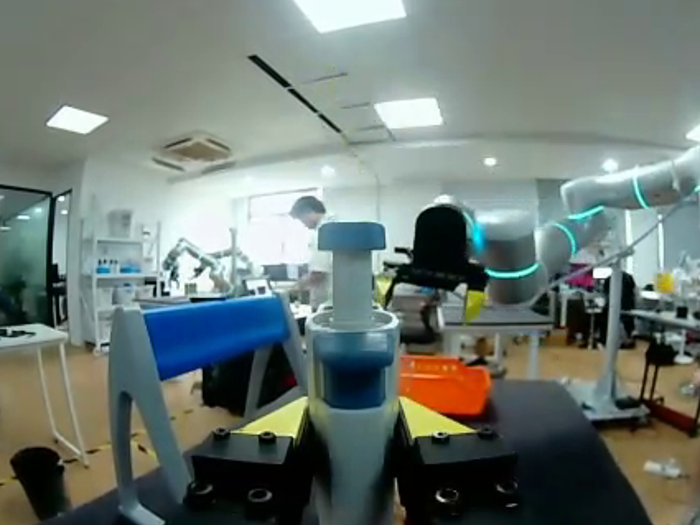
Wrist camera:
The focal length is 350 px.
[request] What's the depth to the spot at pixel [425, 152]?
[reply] Approx. 4.18 m.
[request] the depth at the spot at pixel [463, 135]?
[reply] Approx. 3.79 m.
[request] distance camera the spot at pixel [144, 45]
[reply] Approx. 1.82 m.
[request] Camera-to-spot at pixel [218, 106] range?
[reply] Approx. 2.98 m.
